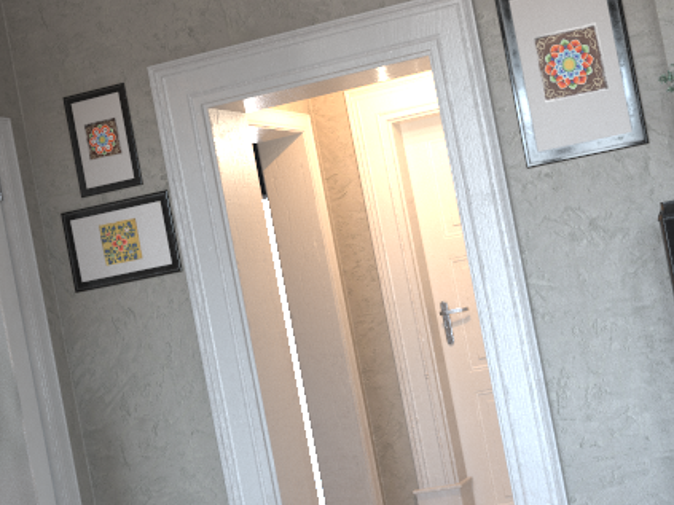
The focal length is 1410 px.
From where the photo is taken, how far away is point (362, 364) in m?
7.35

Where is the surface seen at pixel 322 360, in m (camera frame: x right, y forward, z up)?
(-0.07, 7.17, -0.55)

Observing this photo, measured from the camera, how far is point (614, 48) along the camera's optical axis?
5.04 meters

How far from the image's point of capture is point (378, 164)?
23.9 ft

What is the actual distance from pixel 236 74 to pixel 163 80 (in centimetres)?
31

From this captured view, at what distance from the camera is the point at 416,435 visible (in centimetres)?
726

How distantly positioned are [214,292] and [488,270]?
3.68 feet

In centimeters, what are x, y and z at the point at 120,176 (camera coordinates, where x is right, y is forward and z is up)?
(-87, 576, 31)

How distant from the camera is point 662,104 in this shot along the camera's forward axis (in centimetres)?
499

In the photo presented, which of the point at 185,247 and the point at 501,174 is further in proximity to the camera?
the point at 185,247

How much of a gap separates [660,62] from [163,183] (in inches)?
79.6

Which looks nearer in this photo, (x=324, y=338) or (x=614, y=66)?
(x=614, y=66)

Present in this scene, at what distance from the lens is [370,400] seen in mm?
7349

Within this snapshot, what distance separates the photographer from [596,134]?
5.07 metres

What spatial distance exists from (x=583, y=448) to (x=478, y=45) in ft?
5.04

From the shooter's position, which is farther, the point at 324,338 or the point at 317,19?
the point at 324,338

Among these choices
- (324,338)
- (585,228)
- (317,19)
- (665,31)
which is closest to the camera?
(665,31)

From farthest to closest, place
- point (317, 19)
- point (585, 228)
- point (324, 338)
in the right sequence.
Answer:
1. point (324, 338)
2. point (317, 19)
3. point (585, 228)

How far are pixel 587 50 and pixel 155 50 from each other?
1744 millimetres

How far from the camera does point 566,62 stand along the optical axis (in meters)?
5.10

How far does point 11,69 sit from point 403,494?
296 centimetres

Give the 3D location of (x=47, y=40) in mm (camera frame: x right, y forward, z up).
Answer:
(-1175, 5864, 863)

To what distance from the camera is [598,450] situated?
512 cm
